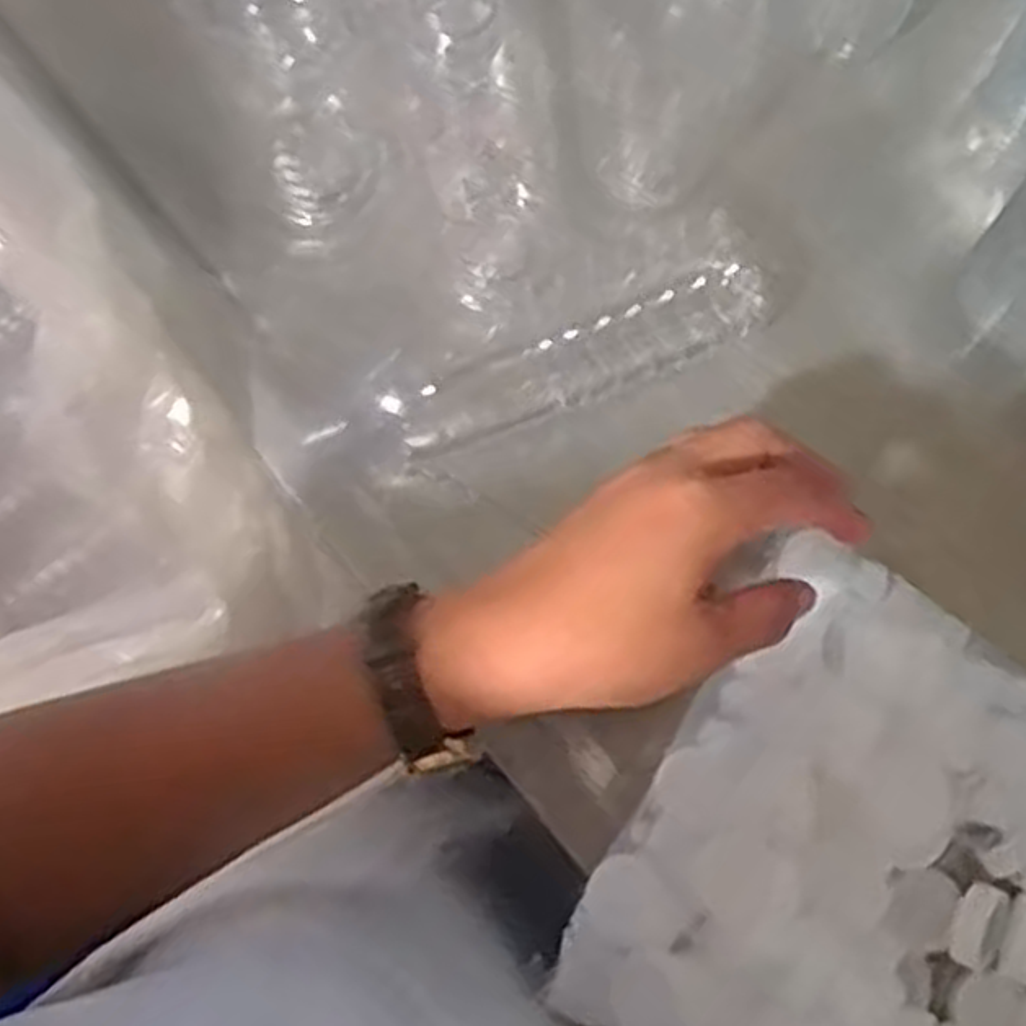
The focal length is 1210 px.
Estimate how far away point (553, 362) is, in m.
0.515
